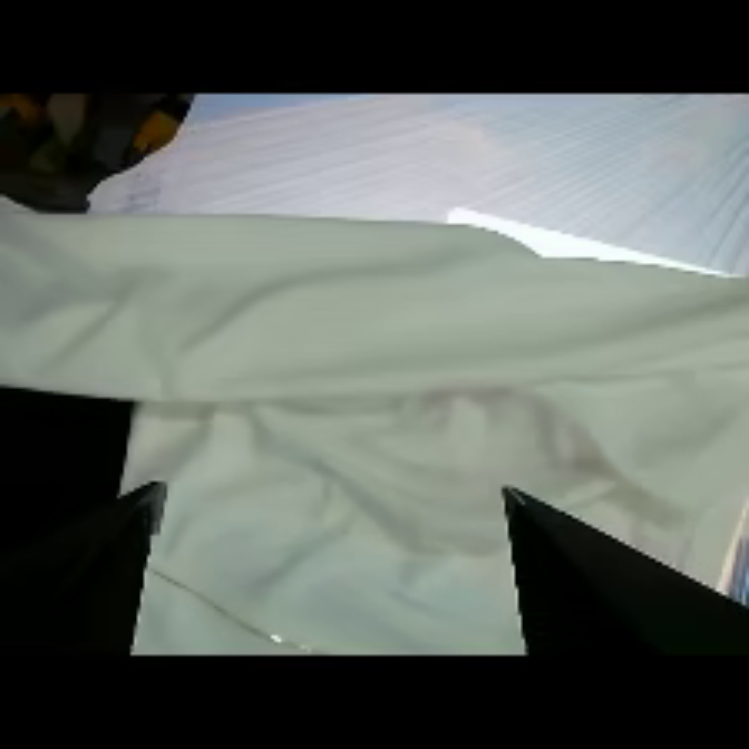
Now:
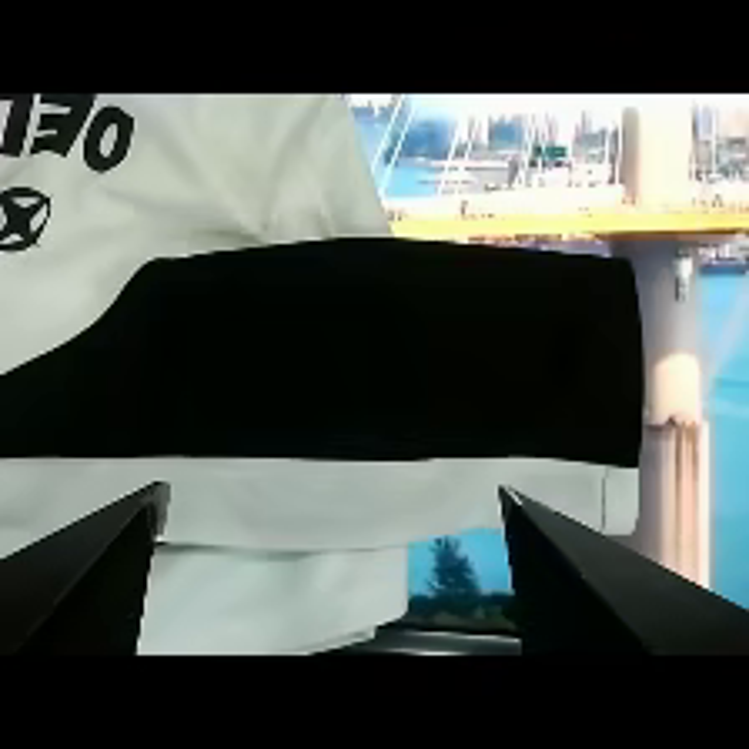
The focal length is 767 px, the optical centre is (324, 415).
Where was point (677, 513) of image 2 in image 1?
out of view
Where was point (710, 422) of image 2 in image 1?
out of view
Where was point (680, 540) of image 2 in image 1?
out of view
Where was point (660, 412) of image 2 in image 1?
out of view
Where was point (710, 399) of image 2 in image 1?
out of view
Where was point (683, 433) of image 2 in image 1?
out of view
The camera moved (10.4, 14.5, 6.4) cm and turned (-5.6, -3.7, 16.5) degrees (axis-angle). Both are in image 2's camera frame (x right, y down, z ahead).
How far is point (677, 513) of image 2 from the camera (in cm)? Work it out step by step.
Match in image 1: out of view, so can't triangulate
Estimated depth ≈ 43.2 cm
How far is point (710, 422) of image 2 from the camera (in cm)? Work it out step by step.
Match in image 1: out of view, so can't triangulate
Estimated depth ≈ 43.4 cm
